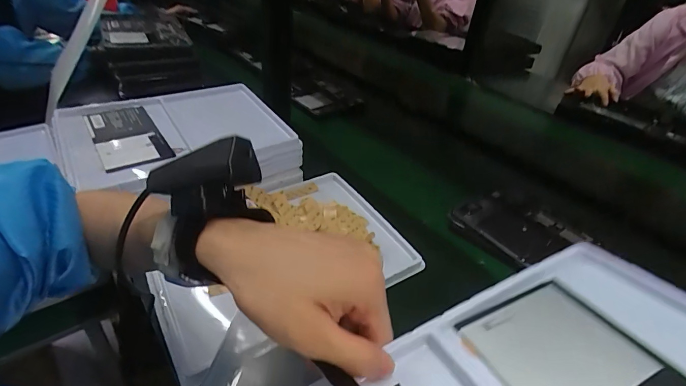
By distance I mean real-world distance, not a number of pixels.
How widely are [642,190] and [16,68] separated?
5.330 ft

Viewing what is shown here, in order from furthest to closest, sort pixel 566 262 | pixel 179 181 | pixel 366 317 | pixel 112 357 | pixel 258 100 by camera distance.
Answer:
pixel 112 357
pixel 258 100
pixel 566 262
pixel 179 181
pixel 366 317

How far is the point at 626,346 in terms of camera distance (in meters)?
0.225

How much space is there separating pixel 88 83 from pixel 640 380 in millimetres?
1237

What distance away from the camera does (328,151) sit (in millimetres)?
843

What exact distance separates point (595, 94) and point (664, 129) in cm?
18.8

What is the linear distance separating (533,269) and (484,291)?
4.8 cm

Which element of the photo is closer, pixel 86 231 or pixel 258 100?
pixel 86 231

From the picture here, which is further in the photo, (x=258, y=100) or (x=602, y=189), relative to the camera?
(x=602, y=189)

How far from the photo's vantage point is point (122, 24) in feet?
3.028

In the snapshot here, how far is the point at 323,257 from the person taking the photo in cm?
21.6

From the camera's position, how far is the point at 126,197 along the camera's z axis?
33.6 centimetres

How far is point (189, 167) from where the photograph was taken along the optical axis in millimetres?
247

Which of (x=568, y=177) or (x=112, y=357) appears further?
(x=568, y=177)

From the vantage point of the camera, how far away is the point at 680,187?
2.993 ft

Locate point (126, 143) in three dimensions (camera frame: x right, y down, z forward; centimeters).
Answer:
(-33.5, -7.6, 57.6)

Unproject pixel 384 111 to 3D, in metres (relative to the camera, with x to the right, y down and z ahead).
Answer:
(0.108, -0.211, 0.968)

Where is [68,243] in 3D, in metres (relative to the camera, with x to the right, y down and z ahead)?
(-0.219, 0.040, 0.296)

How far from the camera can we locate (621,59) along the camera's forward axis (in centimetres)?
110.8

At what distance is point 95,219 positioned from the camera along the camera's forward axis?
0.324 metres

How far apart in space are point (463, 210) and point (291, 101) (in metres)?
0.545

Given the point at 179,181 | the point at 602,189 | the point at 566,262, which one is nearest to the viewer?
the point at 179,181

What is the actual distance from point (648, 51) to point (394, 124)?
79.7 cm
